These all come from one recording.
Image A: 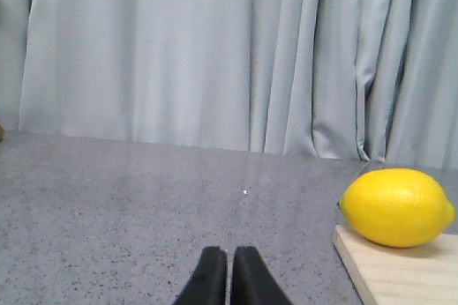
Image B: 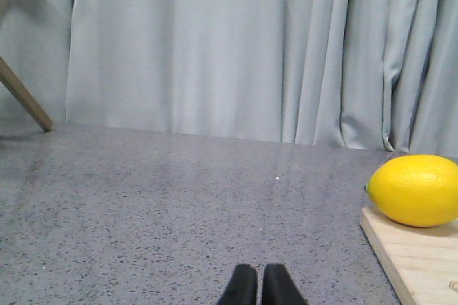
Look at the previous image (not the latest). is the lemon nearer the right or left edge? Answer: right
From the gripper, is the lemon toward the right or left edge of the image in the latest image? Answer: right
